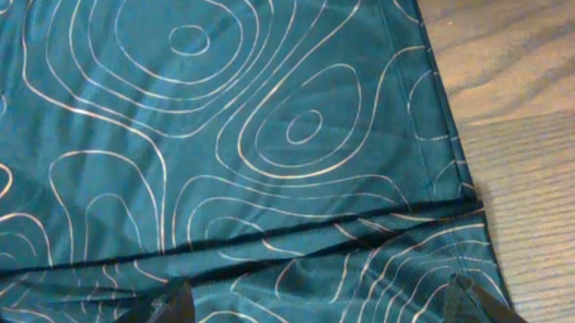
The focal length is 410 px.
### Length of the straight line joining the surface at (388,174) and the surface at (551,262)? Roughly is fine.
108 millimetres.

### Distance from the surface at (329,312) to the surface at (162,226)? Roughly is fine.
126 millimetres.

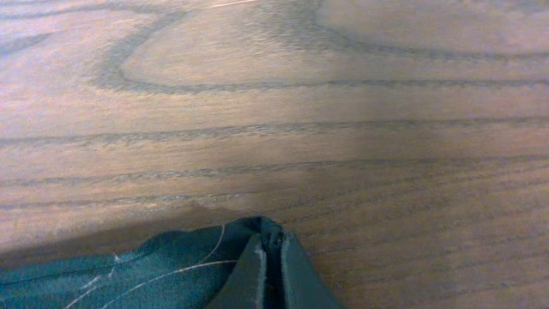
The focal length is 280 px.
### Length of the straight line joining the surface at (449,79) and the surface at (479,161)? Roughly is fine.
36 millimetres.

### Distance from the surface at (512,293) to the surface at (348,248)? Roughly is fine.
52 millimetres.

